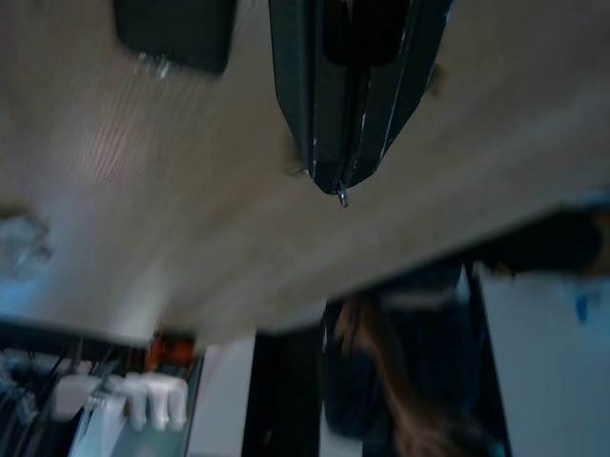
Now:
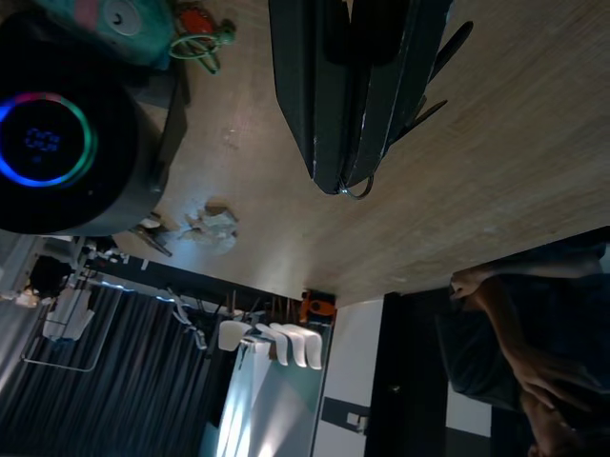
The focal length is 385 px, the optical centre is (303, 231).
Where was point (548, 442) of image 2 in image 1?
out of view
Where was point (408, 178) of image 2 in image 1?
[279, 166]
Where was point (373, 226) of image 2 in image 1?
[236, 237]
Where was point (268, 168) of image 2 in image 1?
[81, 142]
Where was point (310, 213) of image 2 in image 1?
[153, 219]
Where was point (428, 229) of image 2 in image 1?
[303, 242]
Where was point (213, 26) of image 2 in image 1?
out of view
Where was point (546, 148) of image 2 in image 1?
[440, 127]
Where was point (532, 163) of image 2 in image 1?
[423, 149]
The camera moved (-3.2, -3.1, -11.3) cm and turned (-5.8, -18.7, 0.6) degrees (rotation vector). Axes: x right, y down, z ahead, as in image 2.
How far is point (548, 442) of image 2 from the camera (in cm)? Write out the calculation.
Same point in image 1: out of view, so can't triangulate
Depth ≈ 80.8 cm
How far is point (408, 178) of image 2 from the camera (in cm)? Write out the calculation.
Same point in image 1: (279, 166)
Lens distortion: small
Corrected for the turn = (279, 166) rotated by (5.8, 18.7, -0.6) degrees = (407, 121)
Shift in y = 121 - 178 = -57 px
Pixels from centre = 121 - 231 = -110 px
Depth = (focal length × move down - pixels from centre × move ahead) / shift = (385 × (-3.1) - (-110) × (-11.3)) / (-57) = (-1193.5 - 1243) / (-57) = -2436.5 / (-57) = 42.7 cm
